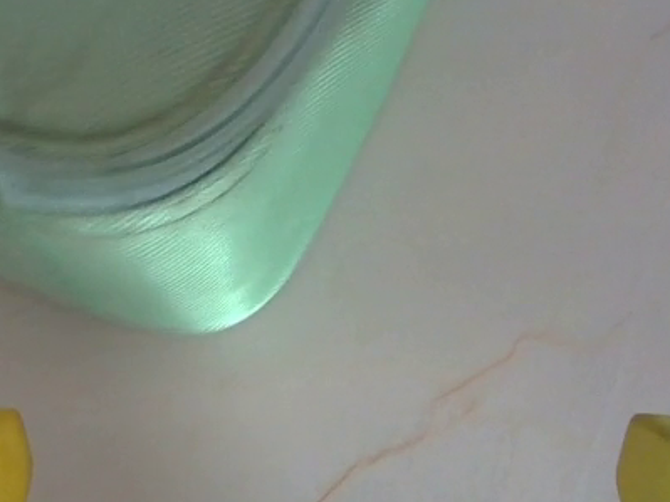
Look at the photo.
I need to know if pixel <293, 192> is closer than 10 centimeters to the camera.
A: No
B: Yes
A
I need to know if pixel <24, 420> is closer than 30 centimeters to the camera.
A: No
B: Yes
B
Relative to the camera, is pixel <138, 321> nearer than pixel <669, 227>?
A: No
B: Yes
B
how far is it pixel <262, 242> to pixel <293, 192>
A: 2.4 centimeters
B: 1.3 centimeters
B
Has pixel <262, 242> got more than 10 centimeters of space between it and the camera?
A: Yes
B: No
A
Distance of pixel <469, 274> from the lens?
A: 19.9 centimeters
B: 31.6 centimeters
C: 12.5 centimeters
A
Tell me the distance from the camera to pixel <444, 455>.
A: 38.6 centimeters
B: 83.4 centimeters
C: 17.9 centimeters
C
Distance, pixel <669, 227> to pixel <24, 420>?
A: 19.8 centimeters
B: 32.8 centimeters
C: 54.4 centimeters
D: 11.9 centimeters
A
